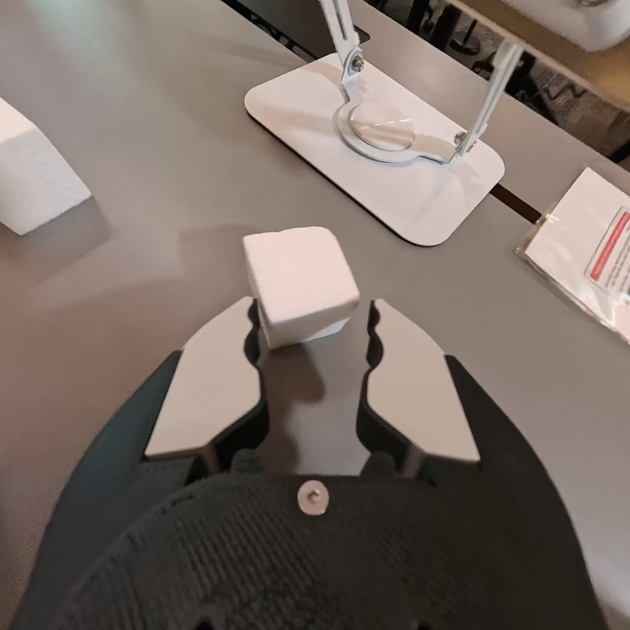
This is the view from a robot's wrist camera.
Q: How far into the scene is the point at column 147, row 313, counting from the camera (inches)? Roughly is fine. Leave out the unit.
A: 6
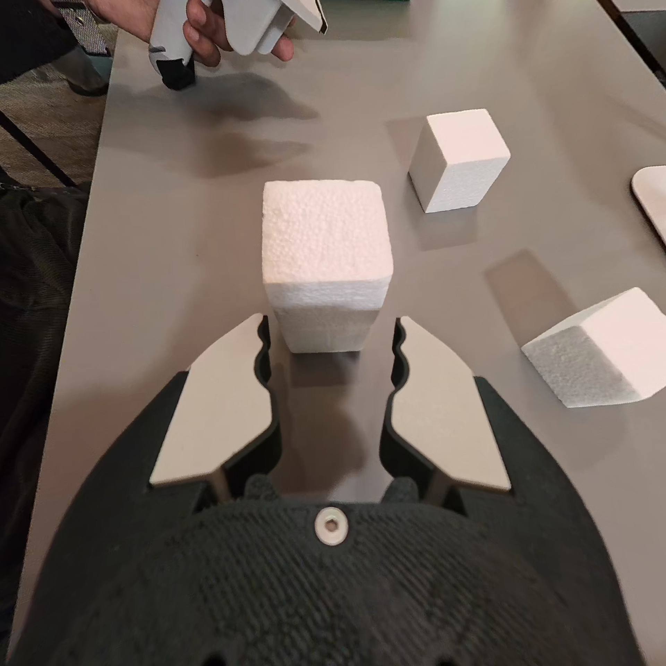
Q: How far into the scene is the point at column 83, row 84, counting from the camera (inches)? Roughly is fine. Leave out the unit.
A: 47
